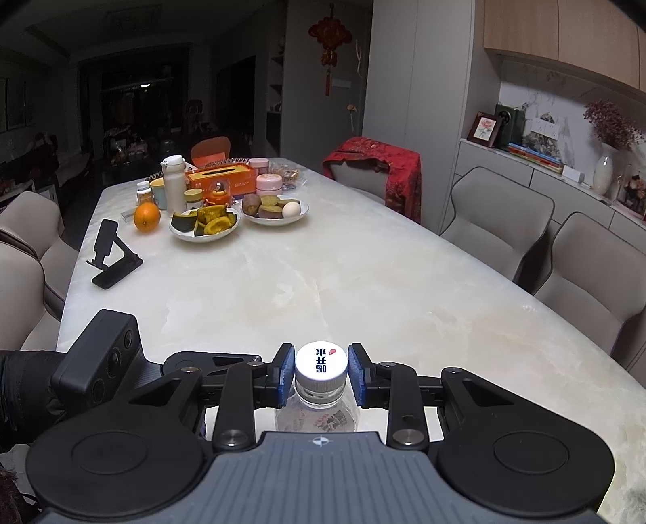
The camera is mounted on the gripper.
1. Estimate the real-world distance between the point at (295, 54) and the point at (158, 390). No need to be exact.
Approx. 3377 millimetres
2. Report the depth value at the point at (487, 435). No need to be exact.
Approx. 55 millimetres
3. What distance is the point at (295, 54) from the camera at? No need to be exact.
Approx. 2480 millimetres
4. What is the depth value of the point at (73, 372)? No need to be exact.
Approx. 129 millimetres
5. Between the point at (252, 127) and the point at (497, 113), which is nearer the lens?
The point at (497, 113)
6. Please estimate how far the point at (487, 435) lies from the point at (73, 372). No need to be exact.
Approx. 203 millimetres
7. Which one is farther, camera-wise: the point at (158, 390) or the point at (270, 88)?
The point at (270, 88)
